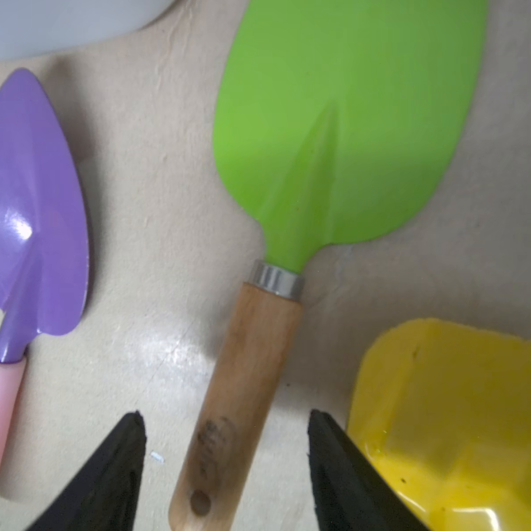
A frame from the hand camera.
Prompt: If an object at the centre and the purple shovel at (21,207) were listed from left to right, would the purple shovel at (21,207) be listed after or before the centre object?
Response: Before.

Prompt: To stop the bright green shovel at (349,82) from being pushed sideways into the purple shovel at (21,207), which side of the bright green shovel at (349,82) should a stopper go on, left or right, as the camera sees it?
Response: Left.

